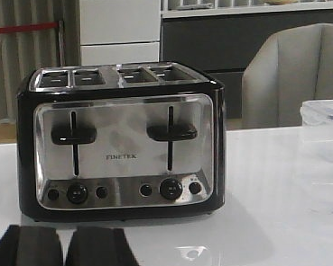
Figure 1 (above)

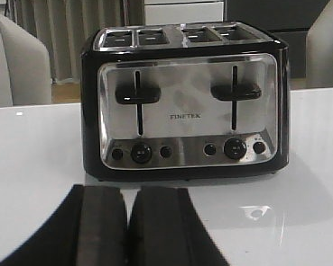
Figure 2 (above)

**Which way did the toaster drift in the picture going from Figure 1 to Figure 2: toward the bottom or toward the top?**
toward the top

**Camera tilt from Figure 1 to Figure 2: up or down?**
down

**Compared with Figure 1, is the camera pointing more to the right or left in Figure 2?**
left

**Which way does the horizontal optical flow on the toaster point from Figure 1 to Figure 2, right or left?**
right

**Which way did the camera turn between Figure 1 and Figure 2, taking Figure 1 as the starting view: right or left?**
left

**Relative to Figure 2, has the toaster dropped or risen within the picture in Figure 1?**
dropped

